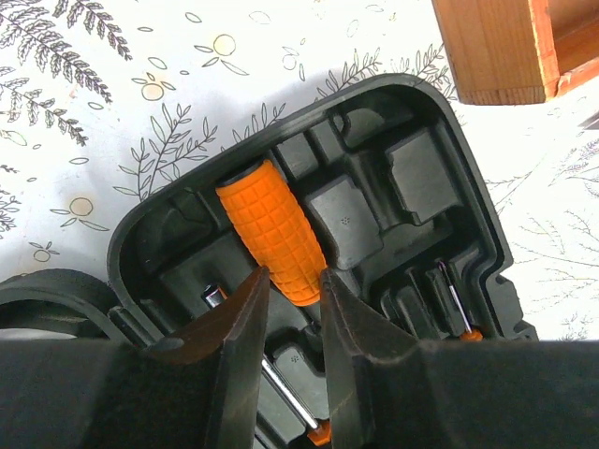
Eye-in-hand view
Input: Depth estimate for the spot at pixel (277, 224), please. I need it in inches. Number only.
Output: 4.9
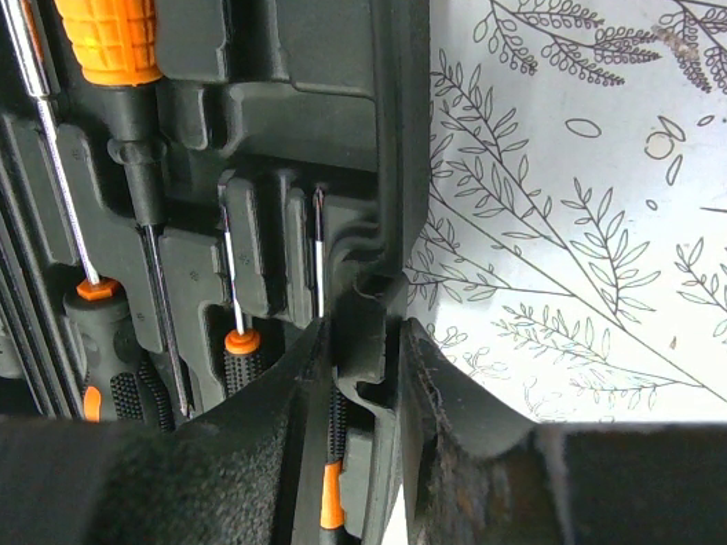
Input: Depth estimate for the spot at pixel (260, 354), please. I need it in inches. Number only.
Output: 6.8
